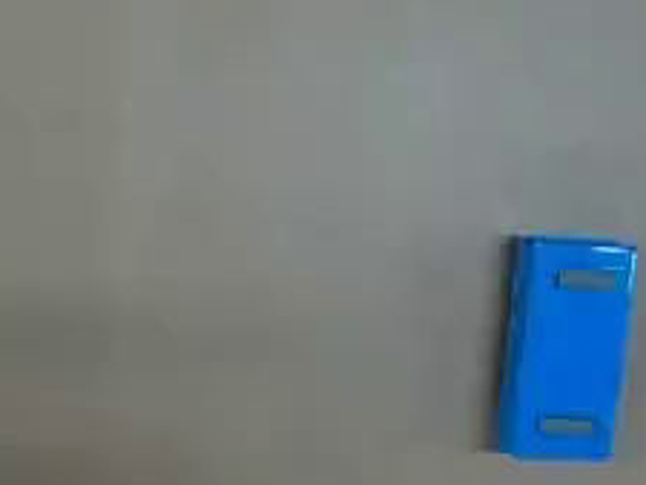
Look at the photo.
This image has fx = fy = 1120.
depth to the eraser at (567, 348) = 53.6 centimetres
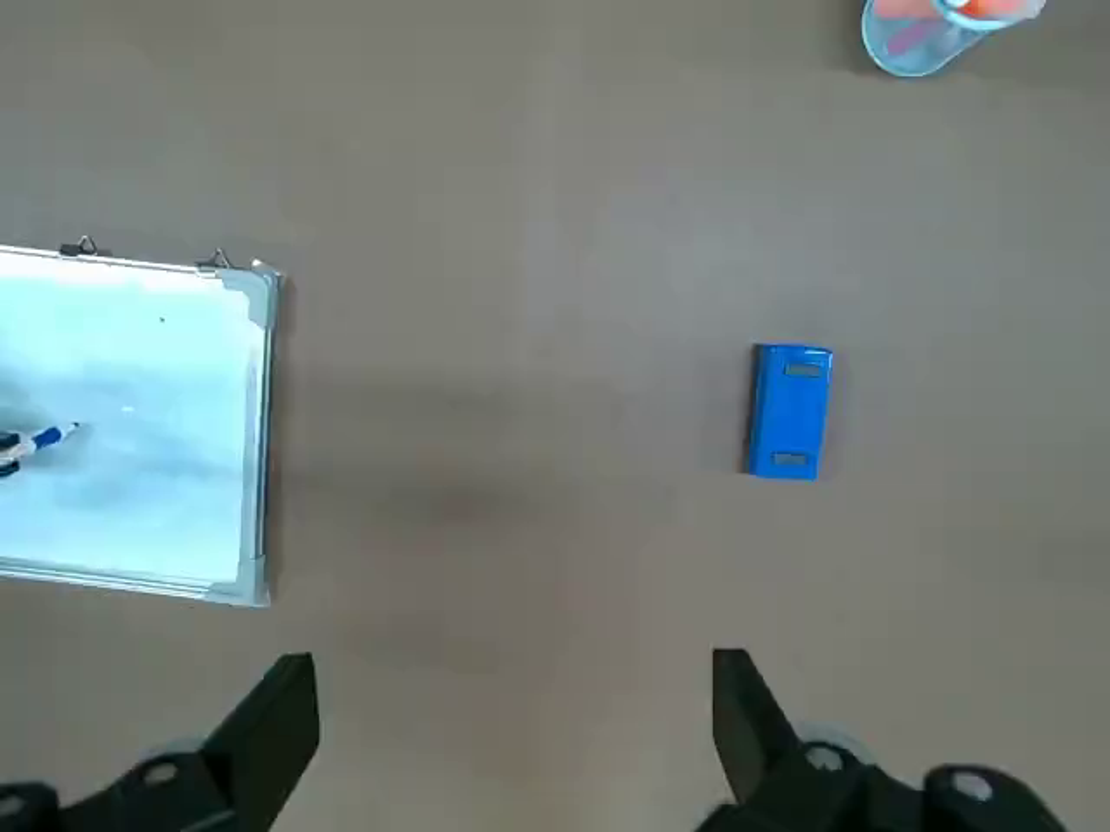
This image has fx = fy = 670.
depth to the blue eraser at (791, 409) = 53.8 centimetres
